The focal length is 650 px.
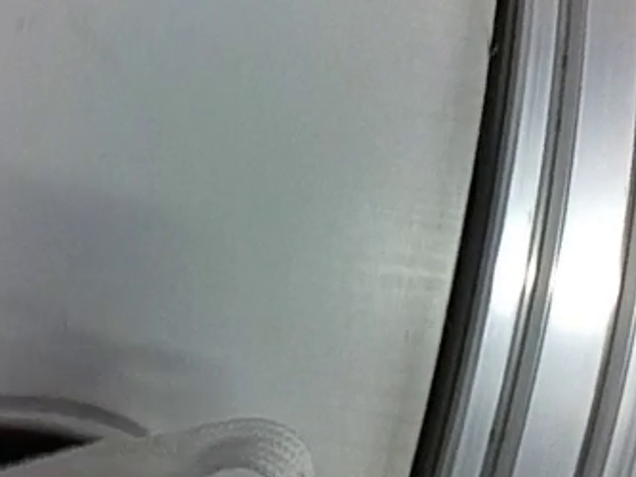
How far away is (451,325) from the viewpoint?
0.620 ft

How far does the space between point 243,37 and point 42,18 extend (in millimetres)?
65

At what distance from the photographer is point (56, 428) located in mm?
173

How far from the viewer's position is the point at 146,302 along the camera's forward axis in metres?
0.18

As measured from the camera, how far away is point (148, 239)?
0.603ft

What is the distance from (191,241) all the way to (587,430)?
129 mm

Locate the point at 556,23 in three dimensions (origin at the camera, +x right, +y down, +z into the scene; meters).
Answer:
(0.074, -0.065, 0.183)

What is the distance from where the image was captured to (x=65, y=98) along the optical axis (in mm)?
184

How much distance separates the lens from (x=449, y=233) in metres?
0.19

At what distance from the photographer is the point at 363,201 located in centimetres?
18.8

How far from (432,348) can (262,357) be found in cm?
4.9

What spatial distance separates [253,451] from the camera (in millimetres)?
181

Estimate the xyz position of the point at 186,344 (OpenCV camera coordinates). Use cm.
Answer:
(-3.8, 3.1, 18.3)

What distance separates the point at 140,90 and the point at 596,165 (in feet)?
0.45

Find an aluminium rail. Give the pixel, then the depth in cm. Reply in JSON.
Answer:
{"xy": [598, 212], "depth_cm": 17.9}
